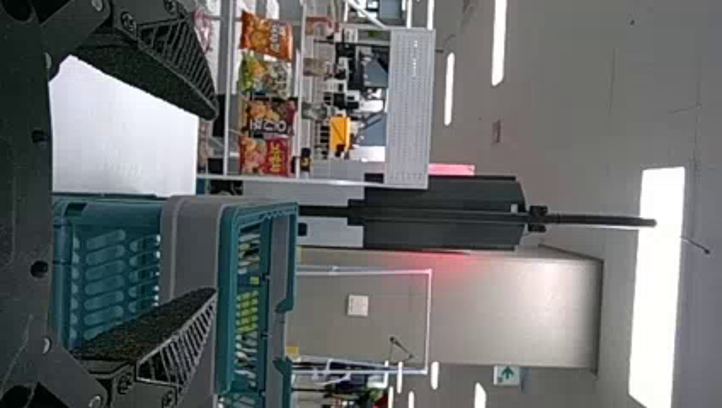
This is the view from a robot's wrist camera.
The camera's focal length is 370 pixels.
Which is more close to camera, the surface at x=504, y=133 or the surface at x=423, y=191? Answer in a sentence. In this photo, of the surface at x=504, y=133 and the surface at x=423, y=191, the one closer to the camera is the surface at x=423, y=191.
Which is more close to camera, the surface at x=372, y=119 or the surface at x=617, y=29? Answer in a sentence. In this photo, of the surface at x=372, y=119 and the surface at x=617, y=29, the one closer to the camera is the surface at x=617, y=29.
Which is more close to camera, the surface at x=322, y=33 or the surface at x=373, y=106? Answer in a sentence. In this photo, of the surface at x=322, y=33 and the surface at x=373, y=106, the one closer to the camera is the surface at x=322, y=33.
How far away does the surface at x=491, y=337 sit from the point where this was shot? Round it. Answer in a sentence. By my estimate, the surface at x=491, y=337 is 8 ft from the camera.
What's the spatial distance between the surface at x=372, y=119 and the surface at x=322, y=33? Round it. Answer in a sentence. Measured point to point, the surface at x=372, y=119 and the surface at x=322, y=33 are 10 ft apart.
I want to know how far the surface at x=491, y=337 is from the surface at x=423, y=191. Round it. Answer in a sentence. The segment joining the surface at x=491, y=337 and the surface at x=423, y=191 has a length of 4 ft.
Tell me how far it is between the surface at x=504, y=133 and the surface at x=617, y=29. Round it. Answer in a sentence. The surface at x=504, y=133 and the surface at x=617, y=29 sit about 5 ft from each other.
